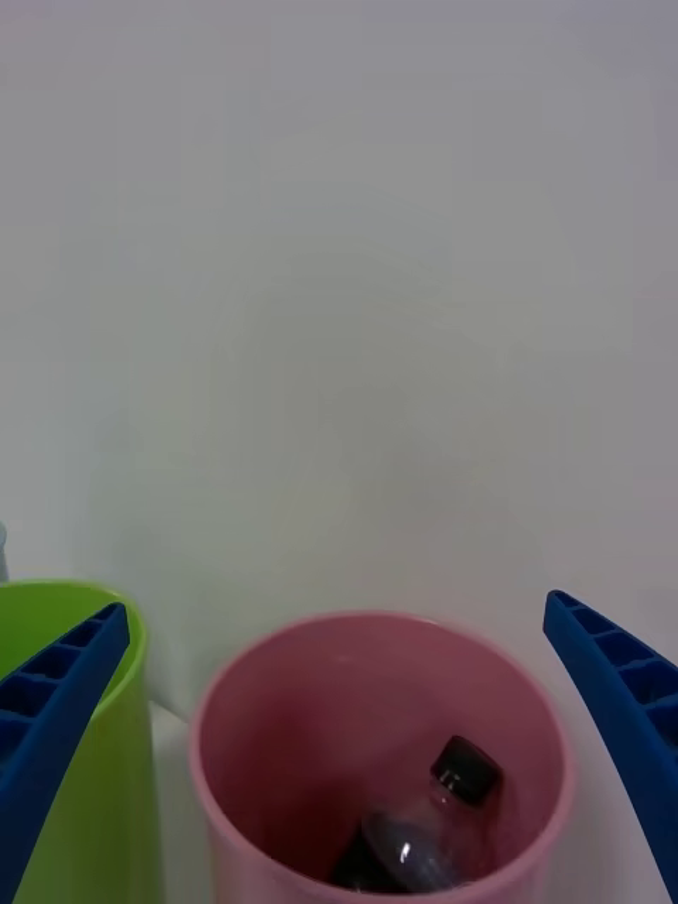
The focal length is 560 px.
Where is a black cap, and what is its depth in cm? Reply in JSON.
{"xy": [465, 770], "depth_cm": 29.0}
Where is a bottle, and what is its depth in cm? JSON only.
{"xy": [451, 834], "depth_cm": 29.8}
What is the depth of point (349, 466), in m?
0.348
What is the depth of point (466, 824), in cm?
29.3
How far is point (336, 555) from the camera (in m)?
0.370
